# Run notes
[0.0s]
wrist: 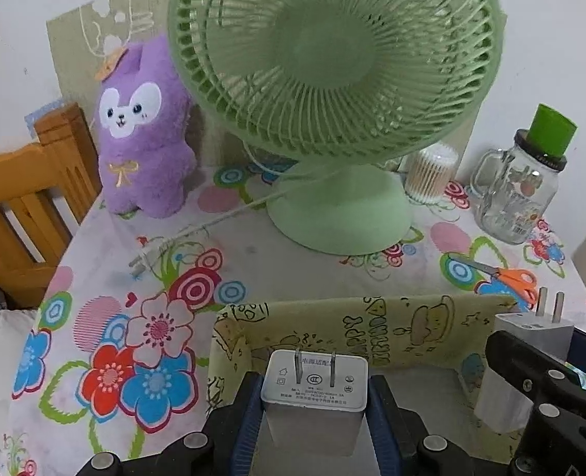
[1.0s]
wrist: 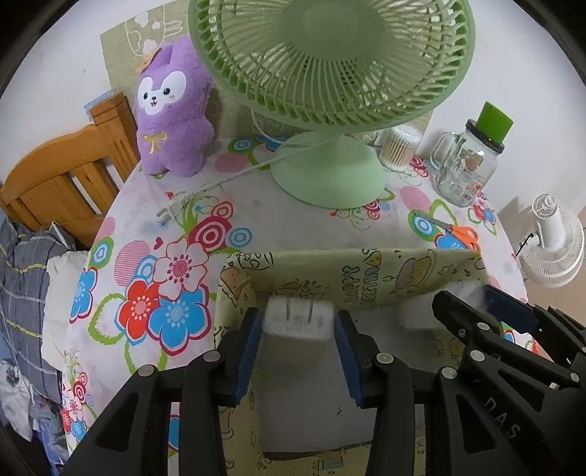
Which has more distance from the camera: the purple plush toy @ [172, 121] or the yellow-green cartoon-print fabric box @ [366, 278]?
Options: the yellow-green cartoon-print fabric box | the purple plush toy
the purple plush toy
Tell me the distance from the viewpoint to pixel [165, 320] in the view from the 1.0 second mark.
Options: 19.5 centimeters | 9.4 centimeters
19.5 centimeters
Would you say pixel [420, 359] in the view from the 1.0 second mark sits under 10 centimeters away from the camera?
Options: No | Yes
No
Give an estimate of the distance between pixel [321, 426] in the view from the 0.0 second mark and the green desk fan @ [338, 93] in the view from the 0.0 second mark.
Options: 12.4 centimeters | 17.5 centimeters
17.5 centimeters
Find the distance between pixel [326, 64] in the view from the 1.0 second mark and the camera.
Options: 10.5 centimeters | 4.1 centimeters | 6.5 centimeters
10.5 centimeters
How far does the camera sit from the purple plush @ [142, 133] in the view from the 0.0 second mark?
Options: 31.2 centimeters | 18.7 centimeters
31.2 centimeters
